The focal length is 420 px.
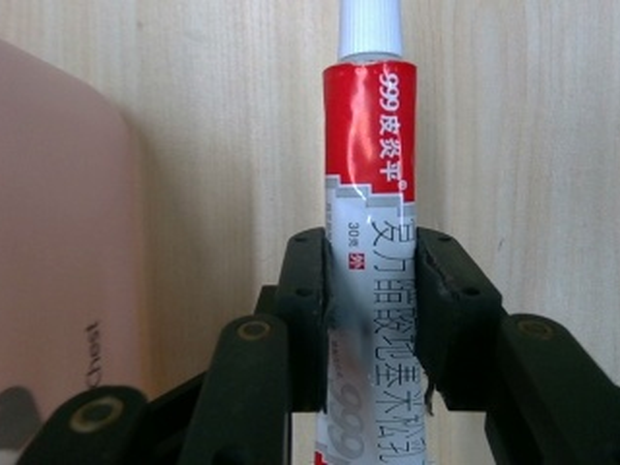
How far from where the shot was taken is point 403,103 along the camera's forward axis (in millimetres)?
91

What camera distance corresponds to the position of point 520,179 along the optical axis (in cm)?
14.7

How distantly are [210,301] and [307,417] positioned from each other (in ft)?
0.187

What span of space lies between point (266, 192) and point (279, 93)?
0.119 feet

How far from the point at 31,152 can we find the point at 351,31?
3.26 inches

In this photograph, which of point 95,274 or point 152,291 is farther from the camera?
point 152,291

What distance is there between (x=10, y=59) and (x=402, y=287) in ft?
0.356

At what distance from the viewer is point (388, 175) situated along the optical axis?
0.298ft

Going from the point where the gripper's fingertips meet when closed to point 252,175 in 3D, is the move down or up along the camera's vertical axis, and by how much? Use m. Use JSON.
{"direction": "up", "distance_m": 0.029}

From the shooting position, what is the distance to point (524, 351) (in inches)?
2.46

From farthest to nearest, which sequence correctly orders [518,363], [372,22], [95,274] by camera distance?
[95,274] > [372,22] > [518,363]

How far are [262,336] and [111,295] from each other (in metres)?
0.090

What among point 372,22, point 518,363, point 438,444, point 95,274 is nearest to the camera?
point 518,363

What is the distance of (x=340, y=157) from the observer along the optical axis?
0.307 feet

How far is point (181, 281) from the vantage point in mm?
161

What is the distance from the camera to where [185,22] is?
15.7 centimetres

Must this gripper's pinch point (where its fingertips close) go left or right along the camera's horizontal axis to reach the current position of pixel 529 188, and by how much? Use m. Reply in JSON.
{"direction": "right", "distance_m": 0.063}

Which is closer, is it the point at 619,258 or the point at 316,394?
the point at 316,394

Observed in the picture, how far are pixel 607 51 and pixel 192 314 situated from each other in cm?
17.8

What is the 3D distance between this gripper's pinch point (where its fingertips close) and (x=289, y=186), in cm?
5.4

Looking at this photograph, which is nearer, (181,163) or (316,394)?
(316,394)

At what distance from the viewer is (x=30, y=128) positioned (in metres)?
0.107

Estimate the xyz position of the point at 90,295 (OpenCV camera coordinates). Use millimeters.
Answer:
(-65, 19, 128)

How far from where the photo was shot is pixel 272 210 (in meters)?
0.156

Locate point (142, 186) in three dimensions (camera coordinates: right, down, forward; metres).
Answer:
(-0.062, -0.017, 0.161)

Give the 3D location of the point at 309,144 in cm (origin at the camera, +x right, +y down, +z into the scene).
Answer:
(0.0, -3.2, 15.4)

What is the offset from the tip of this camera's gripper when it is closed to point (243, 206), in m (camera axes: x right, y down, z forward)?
(-0.041, -0.017, 0.045)
